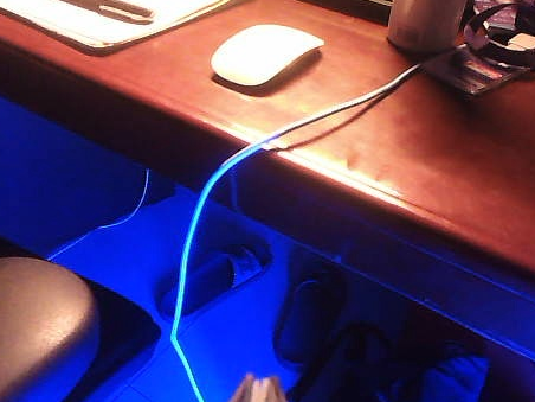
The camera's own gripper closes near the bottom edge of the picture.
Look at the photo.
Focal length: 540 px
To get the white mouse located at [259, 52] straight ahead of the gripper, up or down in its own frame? down
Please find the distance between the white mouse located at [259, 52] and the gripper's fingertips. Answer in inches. 14.7
